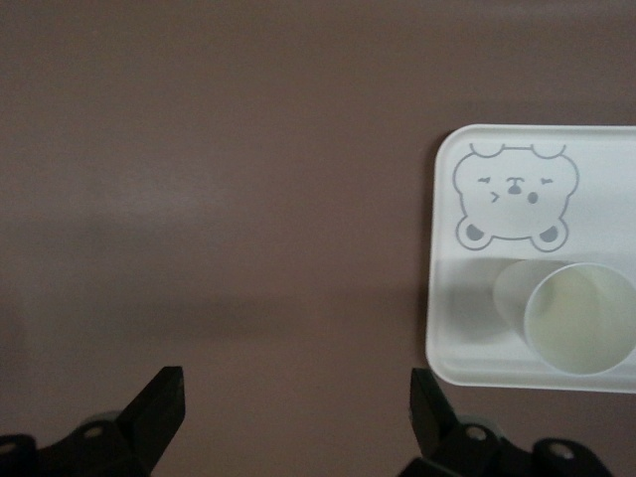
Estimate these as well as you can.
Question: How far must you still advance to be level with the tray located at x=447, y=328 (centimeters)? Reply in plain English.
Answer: The axial distance from the jaws to the tray located at x=447, y=328 is 17.2cm.

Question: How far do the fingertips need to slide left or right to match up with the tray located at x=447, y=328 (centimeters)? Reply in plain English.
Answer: With respect to the gripper tips, the lateral displacement of the tray located at x=447, y=328 is 12.1cm to the right.

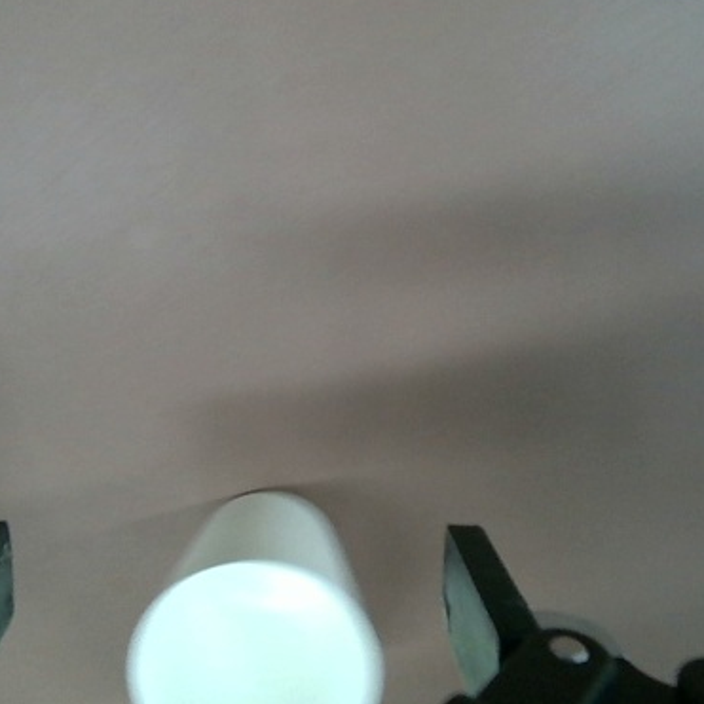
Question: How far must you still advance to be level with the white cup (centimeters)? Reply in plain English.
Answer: The axial distance from the jaws to the white cup is 5.9cm.

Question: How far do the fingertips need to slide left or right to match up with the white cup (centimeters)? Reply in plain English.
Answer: With respect to the gripper tips, the lateral displacement of the white cup is 0.5cm to the right.

